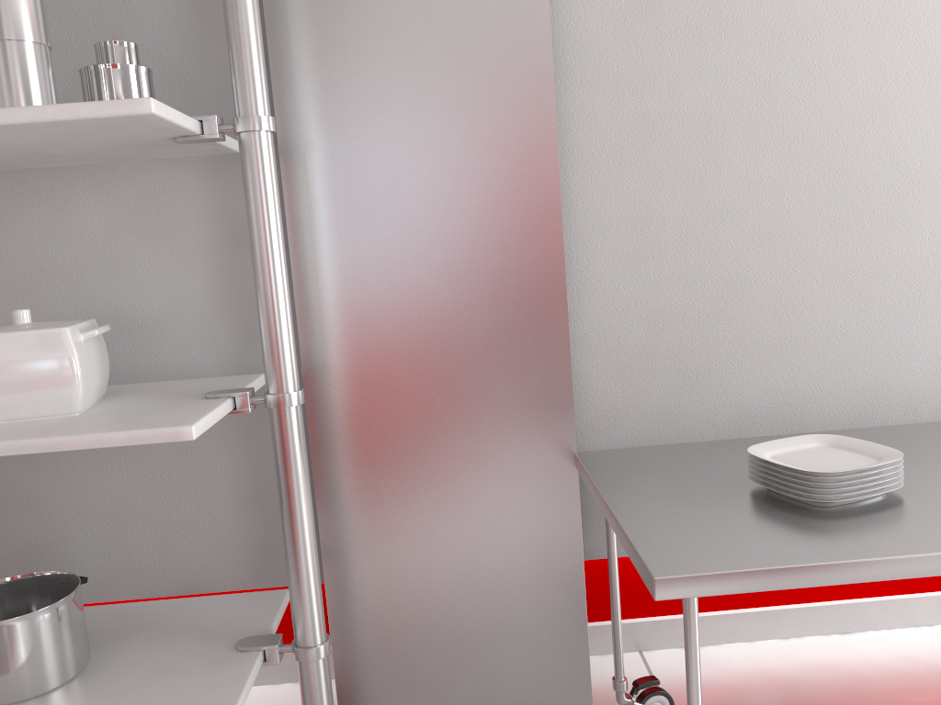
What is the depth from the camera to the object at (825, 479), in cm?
148.0
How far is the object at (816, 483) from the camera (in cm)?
148.1
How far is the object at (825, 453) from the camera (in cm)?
147.7
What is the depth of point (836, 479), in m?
1.47
